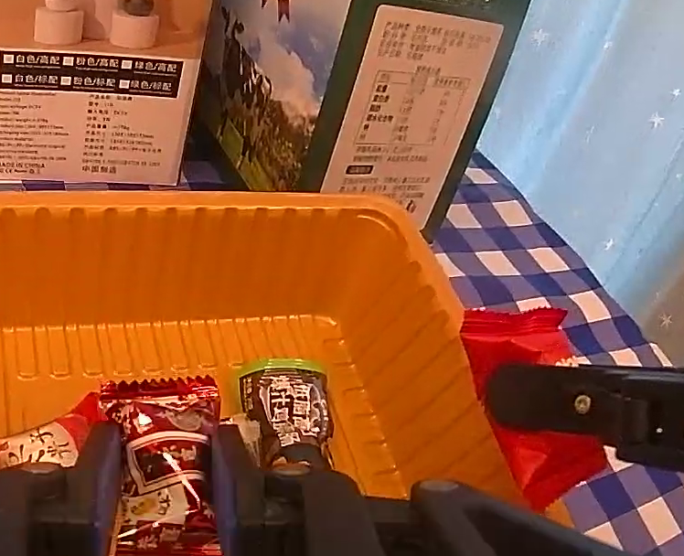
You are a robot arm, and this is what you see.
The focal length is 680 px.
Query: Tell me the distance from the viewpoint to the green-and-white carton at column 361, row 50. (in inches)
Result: 13.5in
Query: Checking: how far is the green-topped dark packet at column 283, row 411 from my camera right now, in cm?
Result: 30.2cm
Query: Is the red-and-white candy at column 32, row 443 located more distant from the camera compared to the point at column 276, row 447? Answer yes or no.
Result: no
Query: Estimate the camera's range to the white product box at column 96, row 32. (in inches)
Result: 14.0in
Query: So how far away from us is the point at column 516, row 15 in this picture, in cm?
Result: 37.7cm
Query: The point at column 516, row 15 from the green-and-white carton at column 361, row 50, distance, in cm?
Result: 10.8cm
